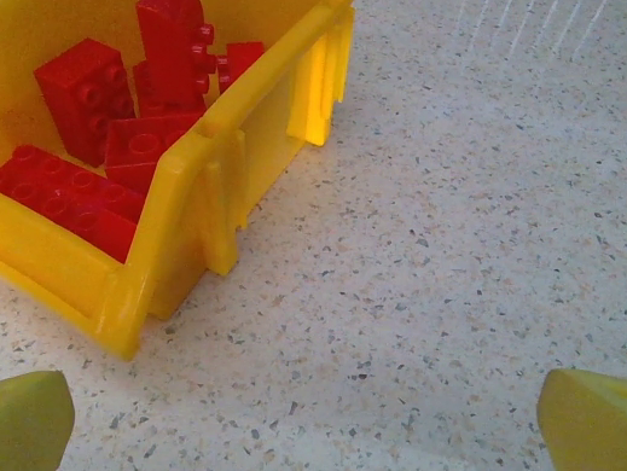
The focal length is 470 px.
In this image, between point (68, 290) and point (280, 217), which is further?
point (280, 217)

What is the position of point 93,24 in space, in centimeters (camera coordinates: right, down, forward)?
(-10.2, -9.7, 21.0)

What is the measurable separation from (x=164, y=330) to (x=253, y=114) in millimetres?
89

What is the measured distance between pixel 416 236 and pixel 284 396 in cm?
9.3

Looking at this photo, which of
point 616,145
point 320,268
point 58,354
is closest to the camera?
point 58,354

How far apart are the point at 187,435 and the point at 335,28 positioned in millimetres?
162

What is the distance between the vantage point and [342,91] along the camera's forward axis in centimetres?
22.5

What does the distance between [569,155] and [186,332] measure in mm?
217

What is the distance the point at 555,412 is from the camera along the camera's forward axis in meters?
0.091

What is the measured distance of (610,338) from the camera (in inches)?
7.56

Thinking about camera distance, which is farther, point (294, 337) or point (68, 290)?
point (294, 337)

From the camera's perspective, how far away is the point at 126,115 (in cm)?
22.2

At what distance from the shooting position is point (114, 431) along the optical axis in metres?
0.158

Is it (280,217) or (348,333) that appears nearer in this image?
(348,333)

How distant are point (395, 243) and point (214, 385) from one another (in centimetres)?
9.8

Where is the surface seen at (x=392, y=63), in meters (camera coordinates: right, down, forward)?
(0.050, -0.110, 0.300)

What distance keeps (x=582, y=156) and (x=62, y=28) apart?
0.870ft

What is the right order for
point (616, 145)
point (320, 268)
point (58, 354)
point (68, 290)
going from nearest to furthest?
point (68, 290) → point (58, 354) → point (320, 268) → point (616, 145)

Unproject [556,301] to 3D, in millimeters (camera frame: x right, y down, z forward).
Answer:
(101, 27, 201)

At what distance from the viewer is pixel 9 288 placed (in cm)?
18.7

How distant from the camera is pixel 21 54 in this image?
0.186 meters

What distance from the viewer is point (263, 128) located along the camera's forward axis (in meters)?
0.180

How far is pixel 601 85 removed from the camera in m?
0.299
